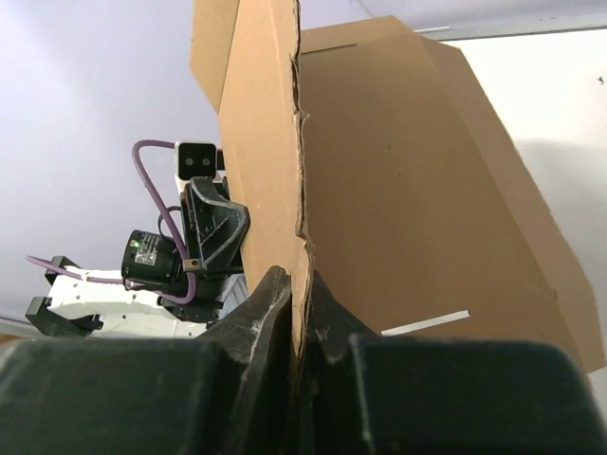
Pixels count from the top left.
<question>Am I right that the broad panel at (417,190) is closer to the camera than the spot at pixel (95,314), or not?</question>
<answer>yes</answer>
